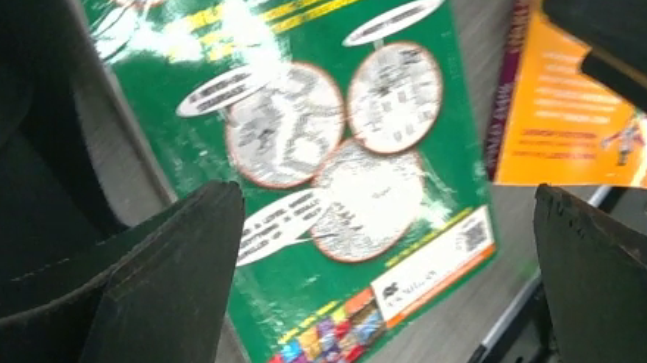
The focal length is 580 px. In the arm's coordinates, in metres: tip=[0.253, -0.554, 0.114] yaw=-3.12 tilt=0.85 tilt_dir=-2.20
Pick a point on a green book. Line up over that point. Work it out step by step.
Green book: pixel (262, 12)
Where the gripper would land: (281, 134)
Gap right in the image ≈ -0.006 m
Gap up in the image ≈ 0.042 m
Image right, in the arm's axes = (cos(yaw), sin(yaw)) = (cos(-3.12), sin(-3.12)) = (-1.000, -0.022)
Image up, in the arm's axes = (-sin(yaw), cos(yaw)) = (0.022, -1.000)
Move = gap right × image right + gap up × image up = -0.006 × (-1.000, -0.022) + 0.042 × (0.022, -1.000) = (0.007, -0.042) m
Goal = tip + move = (0.253, -0.554) + (0.007, -0.042) = (0.260, -0.596) m
Length of the move = √(0.007² + (-0.042)²) = 0.043 m
Lined up to begin with (within 0.02 m)? 0.043 ≥ 0.02, so no
